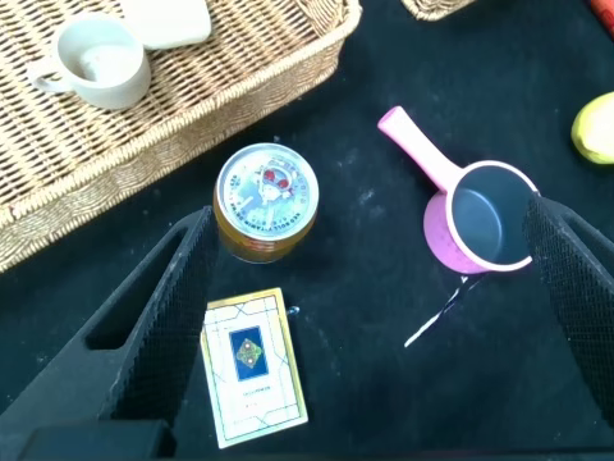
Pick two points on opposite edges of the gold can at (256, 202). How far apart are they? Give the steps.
Real span ≈ 6.0 cm
Endpoints: (214, 202), (317, 202)
Span in the image = 317 - 214 = 103 px
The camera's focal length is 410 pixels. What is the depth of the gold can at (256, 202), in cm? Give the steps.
Distance = focal length · real span / span in the image = 410 · 6.0 / 103 = 23.9 cm
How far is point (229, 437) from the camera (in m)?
0.279
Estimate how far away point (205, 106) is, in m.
0.265
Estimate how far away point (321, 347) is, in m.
0.315
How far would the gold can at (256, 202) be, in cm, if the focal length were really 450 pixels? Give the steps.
Distance = focal length · real span / span in the image = 450 · 6.0 / 103 = 26.2 cm
